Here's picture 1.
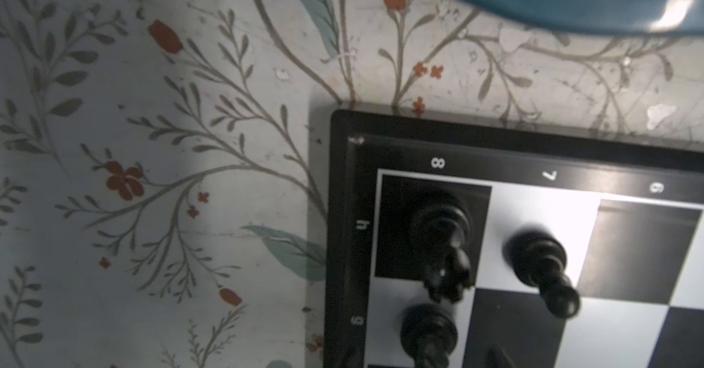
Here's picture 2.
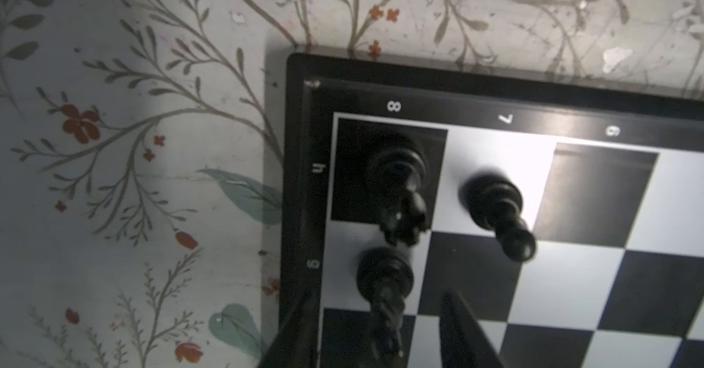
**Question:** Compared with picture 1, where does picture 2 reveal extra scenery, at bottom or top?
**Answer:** bottom

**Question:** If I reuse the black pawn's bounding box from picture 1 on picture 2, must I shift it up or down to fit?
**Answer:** up

